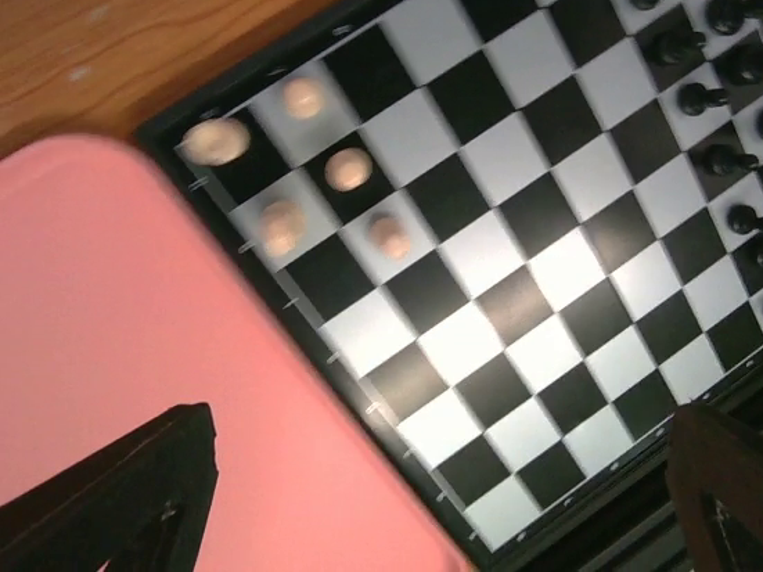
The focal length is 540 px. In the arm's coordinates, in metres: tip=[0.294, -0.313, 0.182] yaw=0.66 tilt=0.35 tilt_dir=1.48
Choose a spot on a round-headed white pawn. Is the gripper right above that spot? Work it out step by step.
Round-headed white pawn: at (216, 141)
Spot straight below the gripper: (359, 261)
Offset right in the image: about -0.052 m
Offset up in the image: about 0.052 m
Image right, in the arm's axes = (cos(yaw), sin(yaw)) = (cos(0.66), sin(0.66)) = (0.790, 0.613)
Image up, in the arm's axes = (-sin(yaw), cos(yaw)) = (-0.613, 0.790)
Move = offset right * image right + offset up * image up = -0.052 * (0.790, 0.613) + 0.052 * (-0.613, 0.790) = (-0.073, 0.009) m
Goal = tip + move = (0.294, -0.313) + (-0.073, 0.009) = (0.221, -0.304) m
Length of the move = sqrt((-0.073)^2 + 0.009^2) = 0.074 m
Lined up (within 0.02 m)? 0.074 >= 0.02, so no
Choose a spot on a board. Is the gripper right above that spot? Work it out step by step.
Board: at (576, 294)
Spot straight below the gripper: (359, 261)
Offset right in the image: about 0.105 m
Offset up in the image: about -0.022 m
Image right, in the arm's axes = (cos(yaw), sin(yaw)) = (cos(0.66), sin(0.66)) = (0.790, 0.613)
Image up, in the arm's axes = (-sin(yaw), cos(yaw)) = (-0.613, 0.790)
Move = offset right * image right + offset up * image up = 0.105 * (0.790, 0.613) + (-0.022) * (-0.613, 0.790) = (0.096, 0.047) m
Goal = tip + move = (0.294, -0.313) + (0.096, 0.047) = (0.390, -0.266) m
Length of the move = sqrt(0.096^2 + 0.047^2) = 0.107 m
Lined up (within 0.02 m)? 0.107 >= 0.02, so no
